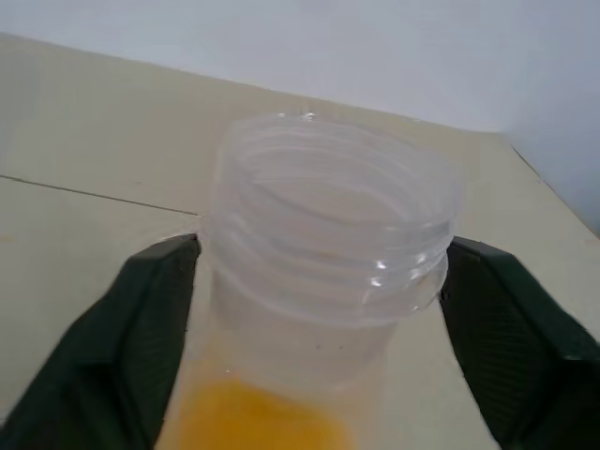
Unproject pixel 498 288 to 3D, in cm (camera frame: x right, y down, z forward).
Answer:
(3.9, 1.2, 7.0)

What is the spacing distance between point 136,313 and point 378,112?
575 millimetres

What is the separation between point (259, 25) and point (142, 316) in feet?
1.74

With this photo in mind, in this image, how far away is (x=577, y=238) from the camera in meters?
0.38

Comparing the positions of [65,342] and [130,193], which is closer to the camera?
[65,342]

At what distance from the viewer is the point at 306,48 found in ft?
1.72

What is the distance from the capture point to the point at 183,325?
85mm

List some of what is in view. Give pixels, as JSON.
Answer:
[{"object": "flask", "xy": [327, 282]}]

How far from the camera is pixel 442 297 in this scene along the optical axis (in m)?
0.09

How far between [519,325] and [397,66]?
551mm

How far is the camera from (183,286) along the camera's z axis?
8.5cm

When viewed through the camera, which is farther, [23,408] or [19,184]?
[19,184]

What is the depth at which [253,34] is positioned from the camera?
51.2 cm

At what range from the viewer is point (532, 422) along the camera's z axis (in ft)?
0.21

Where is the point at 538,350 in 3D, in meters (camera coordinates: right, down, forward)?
(0.040, 0.021, 0.060)

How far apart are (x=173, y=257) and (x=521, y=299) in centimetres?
6.8

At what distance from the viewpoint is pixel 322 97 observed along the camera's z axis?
567 mm
